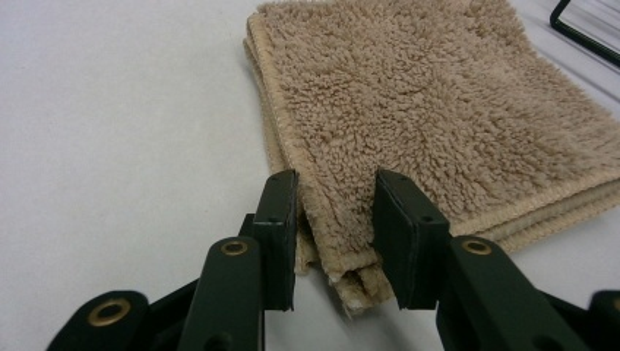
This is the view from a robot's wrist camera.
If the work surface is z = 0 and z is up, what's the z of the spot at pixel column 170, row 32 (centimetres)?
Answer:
0.0 centimeters.
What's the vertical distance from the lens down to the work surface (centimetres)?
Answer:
10.8 centimeters.
